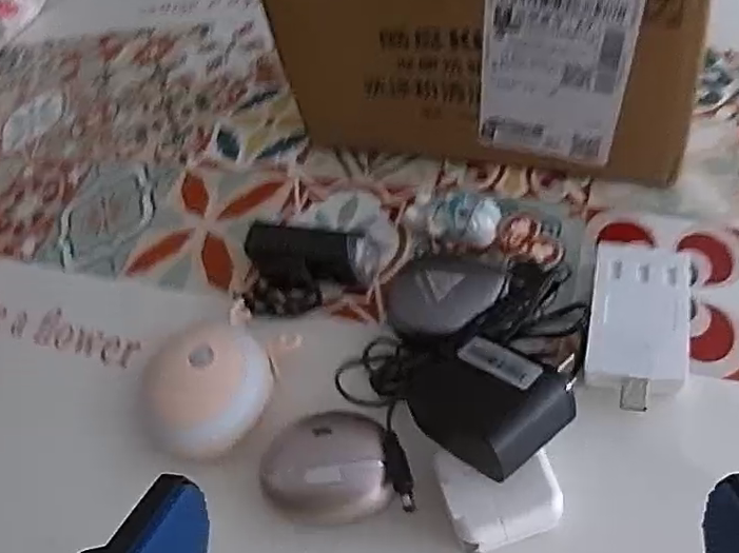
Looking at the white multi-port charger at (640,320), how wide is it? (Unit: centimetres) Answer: 5.0 cm
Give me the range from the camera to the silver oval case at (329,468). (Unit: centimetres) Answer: 25.9 cm
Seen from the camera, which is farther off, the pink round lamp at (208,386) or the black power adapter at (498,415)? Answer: the pink round lamp
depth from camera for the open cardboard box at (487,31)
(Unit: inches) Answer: 12.0 in
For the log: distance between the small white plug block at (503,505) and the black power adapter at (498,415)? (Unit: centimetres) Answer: 3.8 cm
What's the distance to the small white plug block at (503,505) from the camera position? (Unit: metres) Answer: 0.243 m
